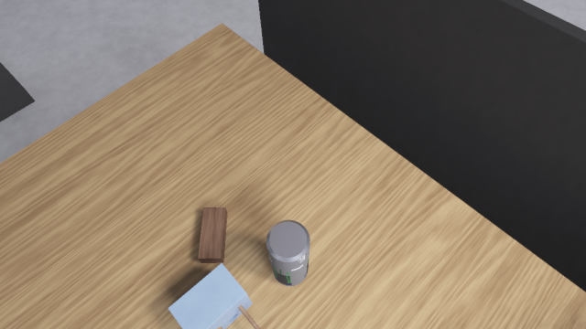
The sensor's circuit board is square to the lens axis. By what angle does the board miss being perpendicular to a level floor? 60 deg
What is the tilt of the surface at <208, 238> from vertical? 90 deg
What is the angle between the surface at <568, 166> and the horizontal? 90 deg
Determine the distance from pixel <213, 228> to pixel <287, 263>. 17.3 centimetres
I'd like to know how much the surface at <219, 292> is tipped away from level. 0 deg
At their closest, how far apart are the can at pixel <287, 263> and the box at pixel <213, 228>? 7.5 centimetres
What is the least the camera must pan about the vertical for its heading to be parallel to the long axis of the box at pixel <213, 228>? 1 deg
